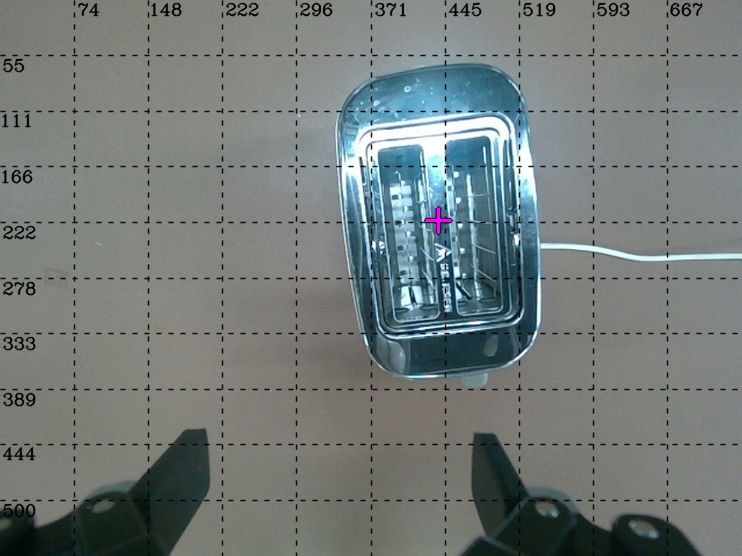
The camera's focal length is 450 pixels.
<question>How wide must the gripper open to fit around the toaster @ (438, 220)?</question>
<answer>15.4 centimetres</answer>
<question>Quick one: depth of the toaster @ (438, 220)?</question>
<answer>36.4 centimetres</answer>
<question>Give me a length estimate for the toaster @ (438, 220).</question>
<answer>24.8 centimetres</answer>
